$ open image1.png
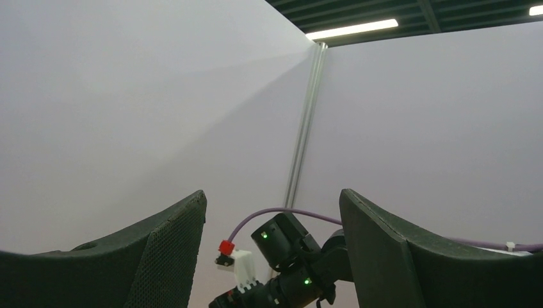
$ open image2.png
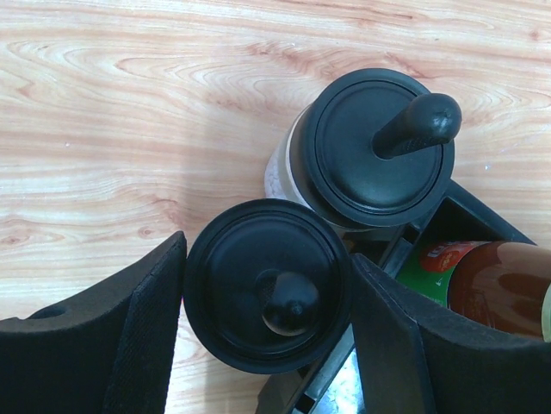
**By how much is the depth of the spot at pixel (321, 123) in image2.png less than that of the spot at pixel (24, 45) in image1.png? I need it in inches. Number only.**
11.7

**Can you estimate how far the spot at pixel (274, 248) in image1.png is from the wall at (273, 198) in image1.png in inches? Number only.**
21.1

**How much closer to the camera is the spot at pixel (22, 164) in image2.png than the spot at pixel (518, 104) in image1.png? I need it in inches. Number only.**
16.8

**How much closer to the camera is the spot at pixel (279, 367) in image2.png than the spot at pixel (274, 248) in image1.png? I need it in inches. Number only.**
10.7

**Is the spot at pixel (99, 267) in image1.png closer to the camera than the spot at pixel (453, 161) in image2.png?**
yes

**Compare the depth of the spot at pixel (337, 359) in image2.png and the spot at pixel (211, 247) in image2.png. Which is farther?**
spot at pixel (337, 359) in image2.png

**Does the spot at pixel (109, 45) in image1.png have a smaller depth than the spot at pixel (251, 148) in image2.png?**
no

